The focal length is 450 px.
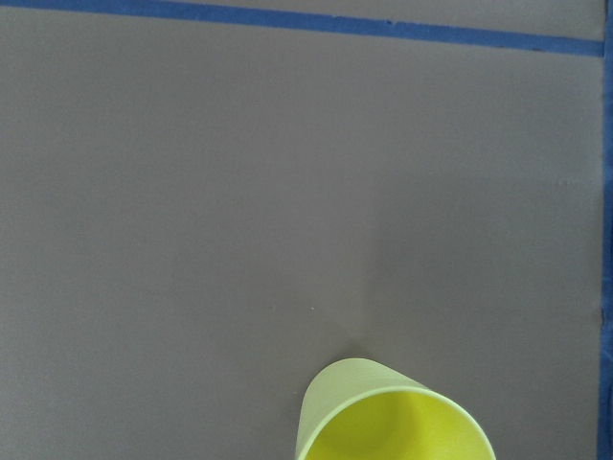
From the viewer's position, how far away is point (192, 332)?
234mm

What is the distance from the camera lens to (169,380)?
232 millimetres

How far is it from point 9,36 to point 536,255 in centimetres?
30.7

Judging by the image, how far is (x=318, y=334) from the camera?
0.240 metres

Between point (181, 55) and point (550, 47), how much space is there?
20.9 cm

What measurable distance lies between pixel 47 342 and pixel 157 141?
118mm

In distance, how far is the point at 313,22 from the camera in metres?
0.244

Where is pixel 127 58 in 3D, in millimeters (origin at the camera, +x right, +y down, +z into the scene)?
(-94, -91, 234)

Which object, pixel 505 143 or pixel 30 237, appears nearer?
pixel 30 237

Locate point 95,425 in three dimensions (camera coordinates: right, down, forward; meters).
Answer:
(-0.109, 0.099, 0.228)

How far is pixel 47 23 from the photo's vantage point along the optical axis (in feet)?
0.755

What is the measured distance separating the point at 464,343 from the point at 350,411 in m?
0.073

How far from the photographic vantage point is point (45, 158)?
9.01 inches

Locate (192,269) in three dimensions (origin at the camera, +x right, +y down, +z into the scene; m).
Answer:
(-0.060, 0.020, 0.235)

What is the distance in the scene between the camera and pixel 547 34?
0.842ft

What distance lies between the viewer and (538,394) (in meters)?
0.251

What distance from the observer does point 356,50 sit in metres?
0.246

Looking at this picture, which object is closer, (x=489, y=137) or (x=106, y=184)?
(x=106, y=184)

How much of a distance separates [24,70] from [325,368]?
220 millimetres

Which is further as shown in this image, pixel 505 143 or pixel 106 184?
pixel 505 143

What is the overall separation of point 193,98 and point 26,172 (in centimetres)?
9.3
